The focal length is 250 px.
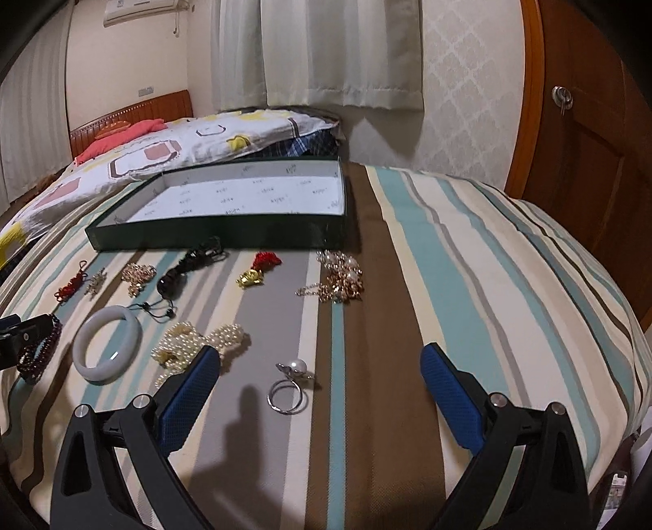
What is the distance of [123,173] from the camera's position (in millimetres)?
534

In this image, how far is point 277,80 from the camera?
95.2cm

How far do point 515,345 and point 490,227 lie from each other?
198mm

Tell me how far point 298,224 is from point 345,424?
0.157 meters

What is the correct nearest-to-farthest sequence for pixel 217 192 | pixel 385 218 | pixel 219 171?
pixel 385 218
pixel 217 192
pixel 219 171

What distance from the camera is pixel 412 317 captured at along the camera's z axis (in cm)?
16.2

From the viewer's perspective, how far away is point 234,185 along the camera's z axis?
35.9 centimetres

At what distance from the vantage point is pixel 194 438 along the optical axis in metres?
0.099

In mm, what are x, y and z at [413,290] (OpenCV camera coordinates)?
(73, 8, 182)

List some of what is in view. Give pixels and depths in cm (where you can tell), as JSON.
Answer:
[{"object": "pearl strand", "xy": [196, 347]}, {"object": "wooden door", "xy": [591, 143]}, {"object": "silver pearl ring", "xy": [290, 385]}, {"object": "gold-and-pearl necklace", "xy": [340, 277]}, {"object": "tray", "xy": [228, 232], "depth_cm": 21.5}]

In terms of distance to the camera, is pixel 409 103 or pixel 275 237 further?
pixel 409 103

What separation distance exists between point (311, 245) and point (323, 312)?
7.6 cm

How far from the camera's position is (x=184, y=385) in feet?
0.253

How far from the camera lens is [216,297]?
0.179 m

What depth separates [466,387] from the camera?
0.243 feet

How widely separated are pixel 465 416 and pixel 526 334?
0.447 feet

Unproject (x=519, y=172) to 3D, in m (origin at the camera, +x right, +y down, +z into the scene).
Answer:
(0.620, -0.329, 0.526)

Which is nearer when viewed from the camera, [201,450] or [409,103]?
[201,450]
